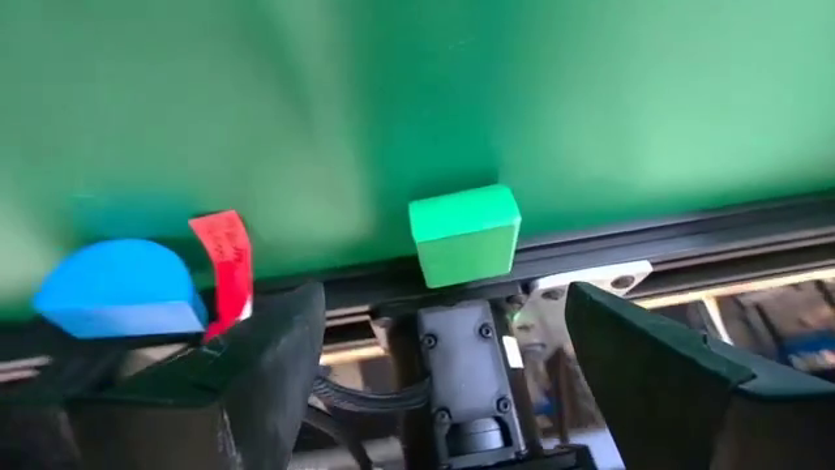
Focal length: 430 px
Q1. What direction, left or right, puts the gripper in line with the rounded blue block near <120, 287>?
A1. My answer: left.

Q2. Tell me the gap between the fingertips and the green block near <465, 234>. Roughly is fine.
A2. That's about 35 mm.

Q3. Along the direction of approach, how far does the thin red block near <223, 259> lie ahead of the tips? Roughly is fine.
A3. Estimated 36 mm.

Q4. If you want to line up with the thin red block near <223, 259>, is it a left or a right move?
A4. For the thin red block near <223, 259>, it's left.

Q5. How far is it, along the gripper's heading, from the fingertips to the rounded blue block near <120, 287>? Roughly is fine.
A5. About 20 mm.

